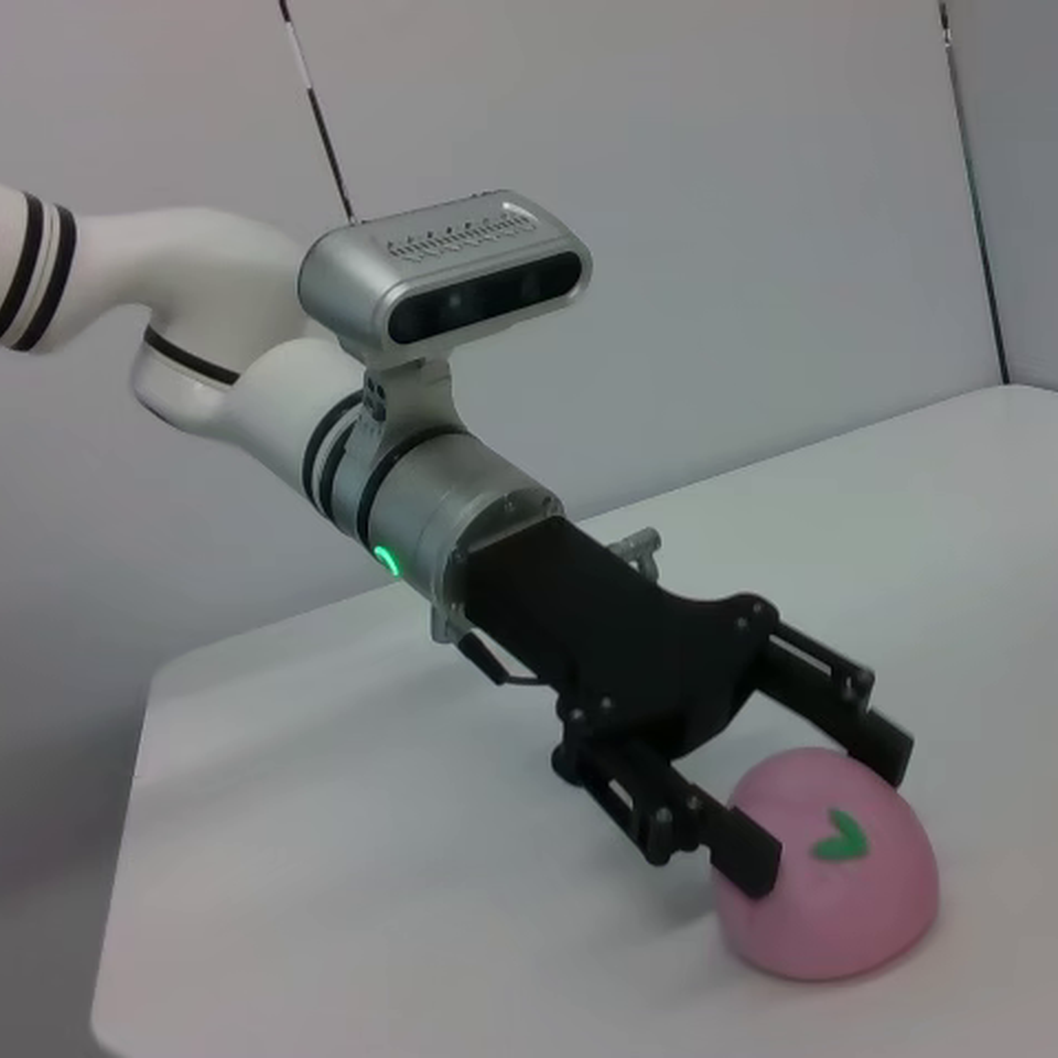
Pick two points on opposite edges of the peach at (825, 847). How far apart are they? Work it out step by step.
True span ≈ 6.9 cm
Endpoints: (825, 750), (825, 981)
Span in the image = 981 - 750 = 231 px
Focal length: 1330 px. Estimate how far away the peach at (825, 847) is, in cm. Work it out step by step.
Depth = focal length × true span / span in the image = 1330 × 6.9 / 231 = 39.7 cm
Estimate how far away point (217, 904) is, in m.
0.506
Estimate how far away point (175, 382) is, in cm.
51.2
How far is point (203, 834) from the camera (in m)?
0.566
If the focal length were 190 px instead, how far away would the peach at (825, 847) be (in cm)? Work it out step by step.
Depth = focal length × true span / span in the image = 190 × 6.9 / 231 = 5.7 cm
